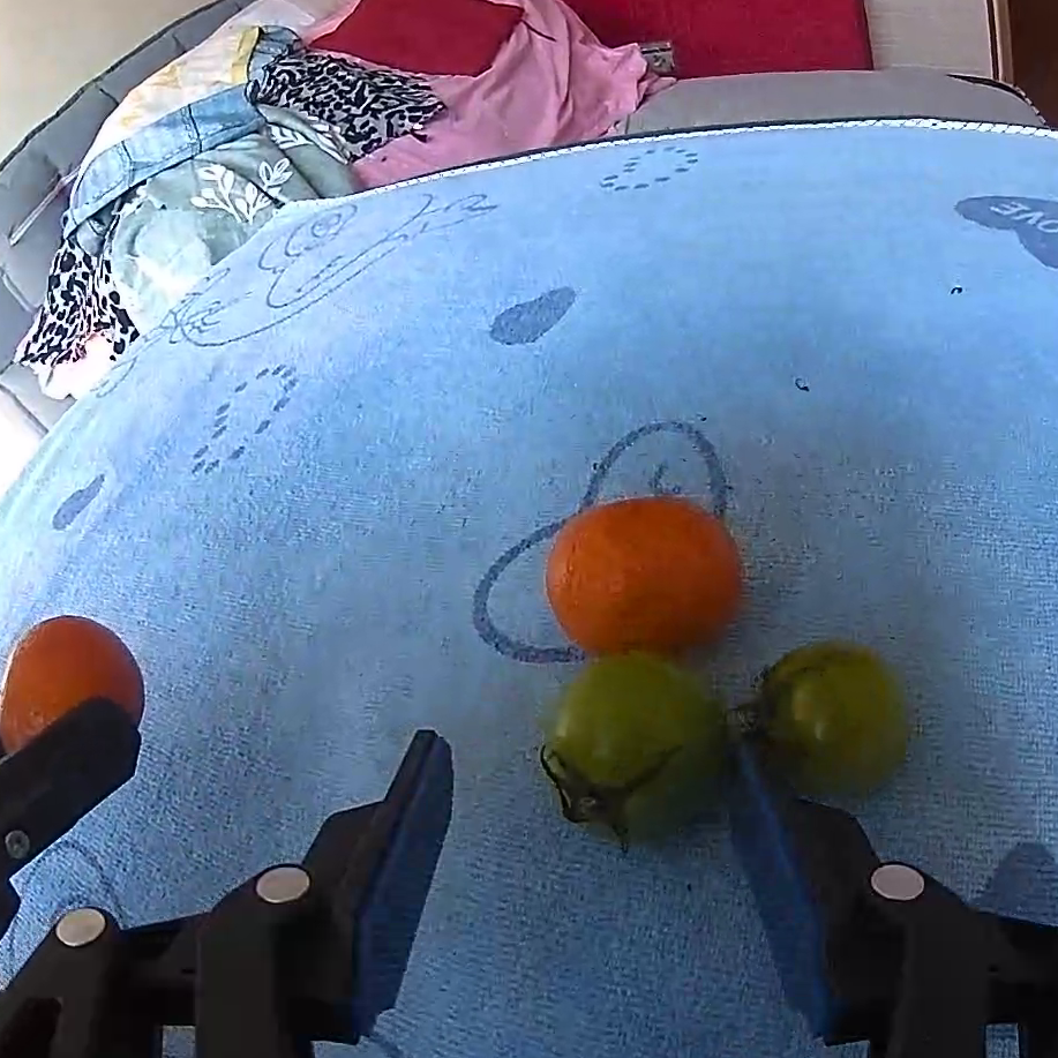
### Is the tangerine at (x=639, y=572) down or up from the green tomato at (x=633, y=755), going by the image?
up

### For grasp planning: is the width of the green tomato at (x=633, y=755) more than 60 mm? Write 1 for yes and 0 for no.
0

